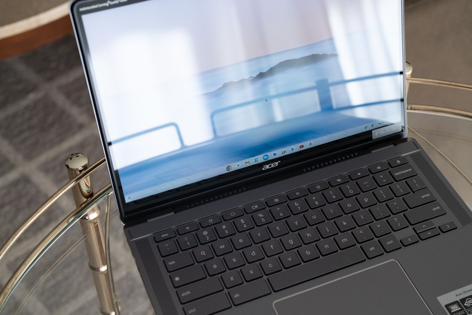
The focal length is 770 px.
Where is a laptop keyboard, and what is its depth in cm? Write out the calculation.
Position in the image: (299, 235)
Endpoints: (169, 275), (431, 195)
Size in the image = √((431 − 169)² + (275 − 195)²) = 274 px
Actual size ≈ 27.2 cm
Distance = focal length × actual size ÷ size in the image = 770 × 27.2 ÷ 274 = 76.4 cm
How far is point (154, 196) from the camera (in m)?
0.775
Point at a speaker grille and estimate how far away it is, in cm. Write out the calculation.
Position in the image: (441, 189)
Endpoints: (414, 153), (468, 223)
Size in the image = √((468 − 414)² + (223 − 153)²) = 88 px
Actual size ≈ 9.2 cm
Distance = focal length × actual size ÷ size in the image = 770 × 9.2 ÷ 88 = 80.5 cm
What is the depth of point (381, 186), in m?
0.810
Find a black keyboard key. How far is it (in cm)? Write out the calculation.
Position in the image: (315, 269)
Endpoints: (270, 283), (361, 253)
Size in the image = √((361 − 270)² + (283 − 253)²) = 96 px
Actual size ≈ 9.2 cm
Distance = focal length × actual size ÷ size in the image = 770 × 9.2 ÷ 96 = 73.8 cm
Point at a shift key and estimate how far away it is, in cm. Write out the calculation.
Position in the image: (424, 213)
Endpoints: (406, 218), (444, 209)
Size in the image = √((444 − 406)² + (218 − 209)²) = 39 px
Actual size ≈ 4.0 cm
Distance = focal length × actual size ÷ size in the image = 770 × 4.0 ÷ 39 = 79.0 cm
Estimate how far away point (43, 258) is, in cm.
84.2
